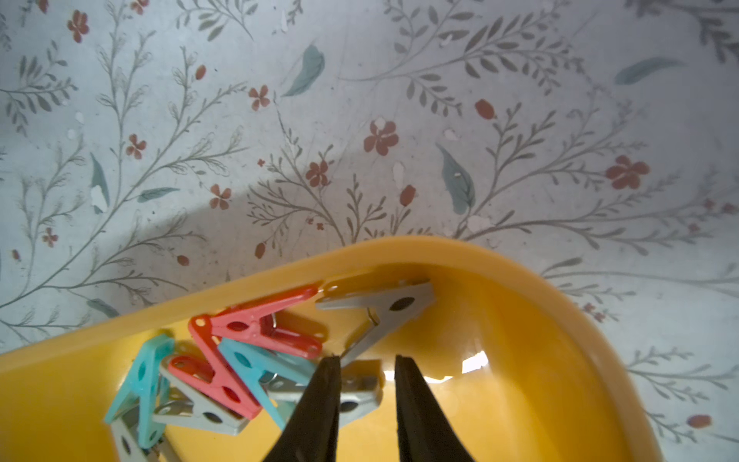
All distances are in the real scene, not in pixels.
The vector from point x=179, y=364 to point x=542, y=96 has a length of 22 cm.
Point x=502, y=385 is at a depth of 12 cm.
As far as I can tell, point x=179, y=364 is 14 cm from the camera.
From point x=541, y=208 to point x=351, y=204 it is 9 cm.
